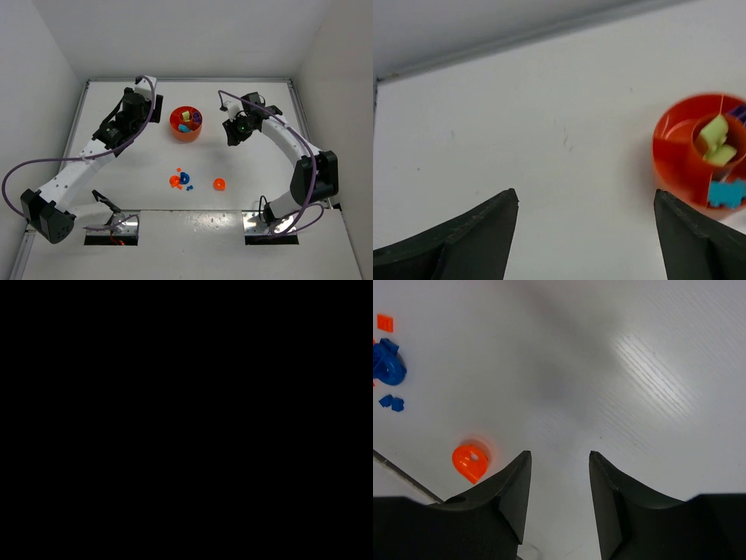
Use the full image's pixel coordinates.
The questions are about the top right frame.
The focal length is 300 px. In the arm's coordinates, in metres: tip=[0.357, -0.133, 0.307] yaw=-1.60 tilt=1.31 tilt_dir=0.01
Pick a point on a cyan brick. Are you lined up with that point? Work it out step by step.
Cyan brick: at (728, 193)
Going straight down, the gripper lands at: (619, 262)
Error right in the image ≈ 0.122 m
Error up in the image ≈ 0.051 m
Image right, in the arm's axes = (cos(yaw), sin(yaw)) = (cos(-1.60), sin(-1.60)) = (-0.029, -1.000)
Image up, in the arm's axes = (-sin(yaw), cos(yaw)) = (1.000, -0.029)
Move = error right · image right + error up · image up = 0.122 · (-0.029, -1.000) + 0.051 · (1.000, -0.029) = (0.047, -0.123) m
Goal = tip + move = (0.357, -0.133) + (0.047, -0.123) = (0.404, -0.256) m
Length of the move = √(0.047² + (-0.123)²) = 0.132 m
Lined up (within 0.02 m)? 0.132 ≥ 0.02, so no
